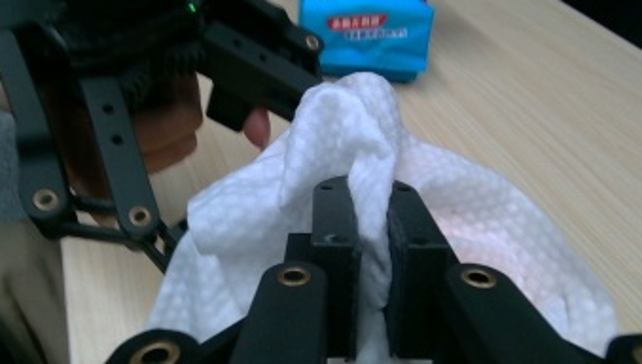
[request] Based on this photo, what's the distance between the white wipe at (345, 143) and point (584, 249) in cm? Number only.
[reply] 24.2
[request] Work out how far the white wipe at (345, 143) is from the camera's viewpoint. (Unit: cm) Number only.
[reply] 10.2
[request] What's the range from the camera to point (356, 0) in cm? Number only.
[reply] 32.7
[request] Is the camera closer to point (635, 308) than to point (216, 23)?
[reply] no
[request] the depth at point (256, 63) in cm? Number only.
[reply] 14.9
